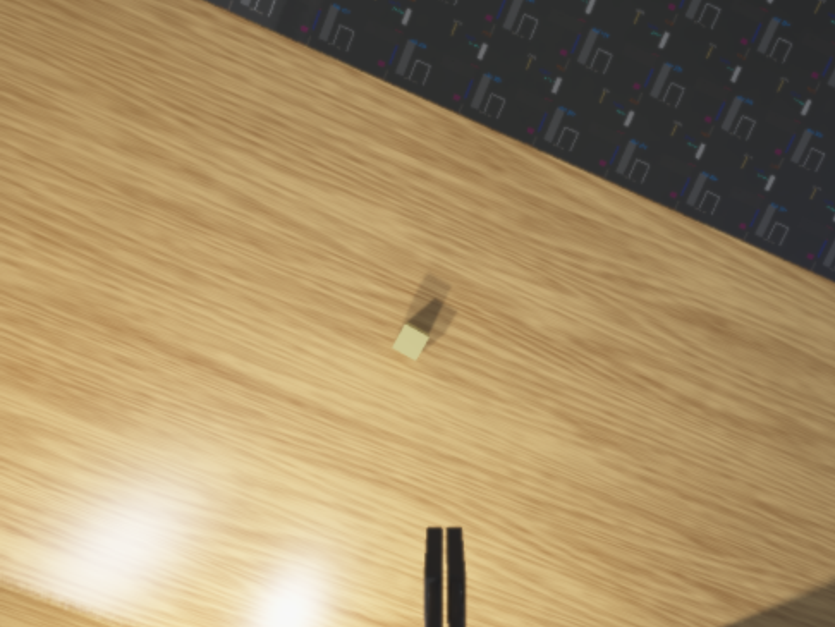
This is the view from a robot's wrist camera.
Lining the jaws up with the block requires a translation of 27 mm to the left and 36 mm up.
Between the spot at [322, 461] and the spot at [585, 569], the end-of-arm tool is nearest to the spot at [322, 461].
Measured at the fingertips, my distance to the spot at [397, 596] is 353 mm.
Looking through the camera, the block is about 385 mm away.
